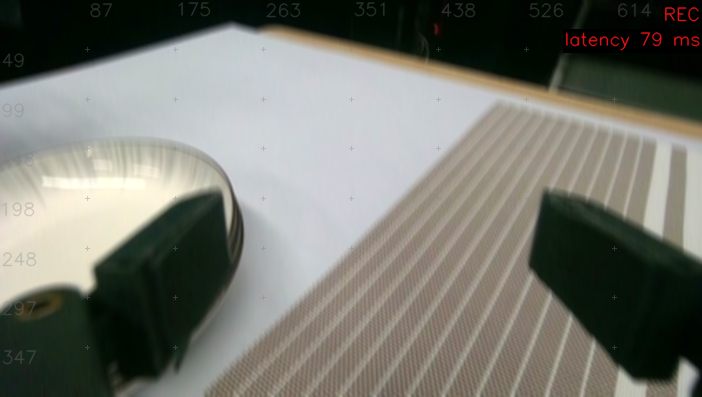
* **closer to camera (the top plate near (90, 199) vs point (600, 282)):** point (600, 282)
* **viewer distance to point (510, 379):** 168 millimeters
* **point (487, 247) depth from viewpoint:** 233 millimeters
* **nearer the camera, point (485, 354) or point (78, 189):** point (485, 354)
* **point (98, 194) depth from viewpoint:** 247 millimeters
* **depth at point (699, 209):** 260 millimeters
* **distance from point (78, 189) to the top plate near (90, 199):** 10 millimeters
